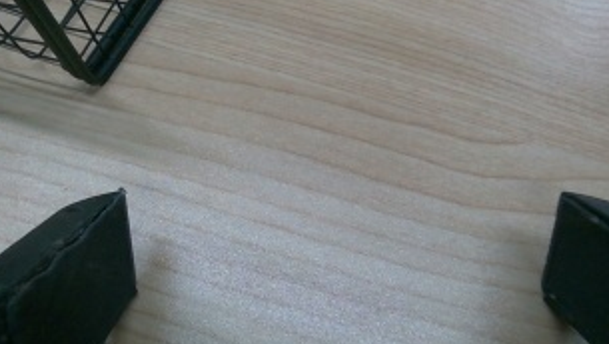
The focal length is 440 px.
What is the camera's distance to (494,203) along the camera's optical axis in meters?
0.105

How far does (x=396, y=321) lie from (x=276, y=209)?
0.121 feet

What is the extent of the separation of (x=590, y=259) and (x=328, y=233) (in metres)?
0.051

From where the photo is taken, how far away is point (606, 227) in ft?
0.227

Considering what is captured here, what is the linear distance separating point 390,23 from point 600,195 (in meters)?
0.073

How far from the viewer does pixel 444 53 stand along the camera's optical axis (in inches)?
4.98

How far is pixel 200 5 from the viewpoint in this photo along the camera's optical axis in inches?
5.31

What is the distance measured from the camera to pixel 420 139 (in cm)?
11.3

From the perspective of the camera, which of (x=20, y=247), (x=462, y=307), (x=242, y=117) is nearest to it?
(x=20, y=247)

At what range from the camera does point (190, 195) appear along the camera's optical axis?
10.5cm

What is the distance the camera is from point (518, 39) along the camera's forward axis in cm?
12.9

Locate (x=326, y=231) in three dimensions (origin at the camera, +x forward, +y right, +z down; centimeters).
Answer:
(10.2, 0.5, 1.4)

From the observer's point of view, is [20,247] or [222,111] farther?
[222,111]

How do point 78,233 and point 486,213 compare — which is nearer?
point 78,233

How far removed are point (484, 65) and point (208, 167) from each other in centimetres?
8.2

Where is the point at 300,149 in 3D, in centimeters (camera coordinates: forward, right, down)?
(11.1, -0.1, -0.6)

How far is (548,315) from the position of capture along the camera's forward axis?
0.093m

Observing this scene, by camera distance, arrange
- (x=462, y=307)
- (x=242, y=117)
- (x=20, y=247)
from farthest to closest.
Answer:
(x=242, y=117) > (x=462, y=307) > (x=20, y=247)

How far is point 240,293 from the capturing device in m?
0.095

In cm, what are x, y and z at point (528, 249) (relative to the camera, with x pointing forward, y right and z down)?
(10.0, 5.2, 1.8)

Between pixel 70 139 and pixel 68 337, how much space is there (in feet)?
0.211

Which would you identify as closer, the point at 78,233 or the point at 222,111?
the point at 78,233
